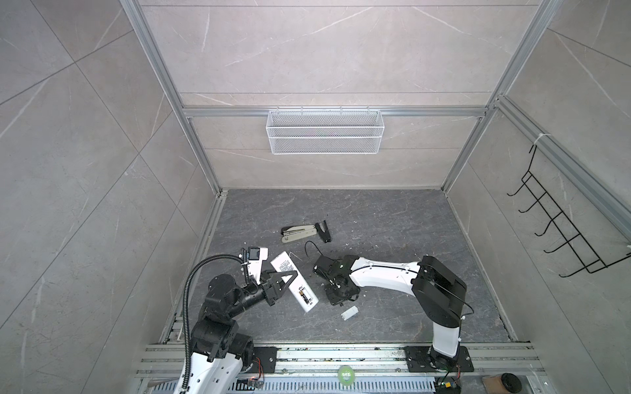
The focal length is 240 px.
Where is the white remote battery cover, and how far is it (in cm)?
(350, 312), 84.6 cm
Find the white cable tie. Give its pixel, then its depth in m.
(541, 135), 0.709 m
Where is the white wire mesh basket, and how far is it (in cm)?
(287, 135), 89.8 cm
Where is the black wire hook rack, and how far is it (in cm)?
(590, 261), 60.0 cm
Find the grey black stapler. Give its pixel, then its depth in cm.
(290, 233), 103.0 cm
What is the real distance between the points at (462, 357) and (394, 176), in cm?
78.6
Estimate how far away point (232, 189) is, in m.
1.23
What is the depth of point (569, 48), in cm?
66.0
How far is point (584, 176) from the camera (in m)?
0.60
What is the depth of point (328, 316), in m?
0.84
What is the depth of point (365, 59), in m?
0.81
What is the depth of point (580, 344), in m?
0.63
